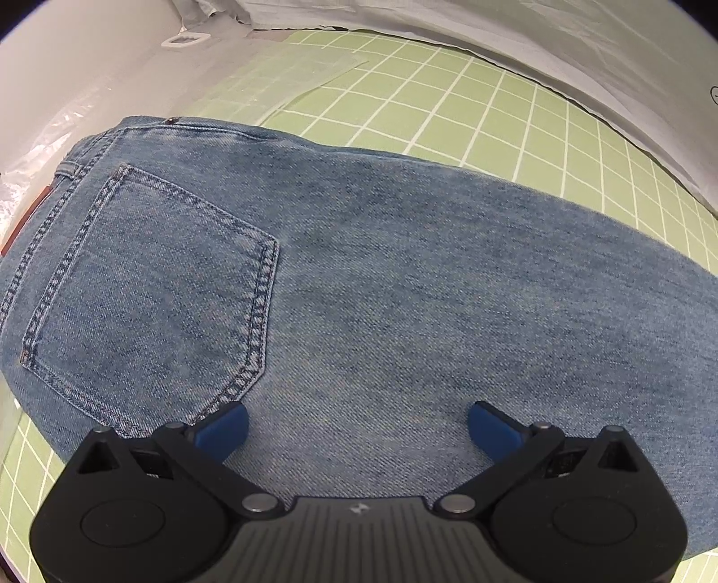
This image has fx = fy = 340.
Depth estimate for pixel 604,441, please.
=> 7.3cm.
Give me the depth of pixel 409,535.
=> 5.2cm.
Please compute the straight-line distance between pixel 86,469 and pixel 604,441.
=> 14.3cm.
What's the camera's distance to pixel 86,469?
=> 6.5cm.
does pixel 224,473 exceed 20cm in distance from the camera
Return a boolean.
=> False
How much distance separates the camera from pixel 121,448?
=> 7.2cm.
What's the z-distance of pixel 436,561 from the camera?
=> 4.5cm.
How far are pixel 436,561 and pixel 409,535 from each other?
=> 0.8cm.
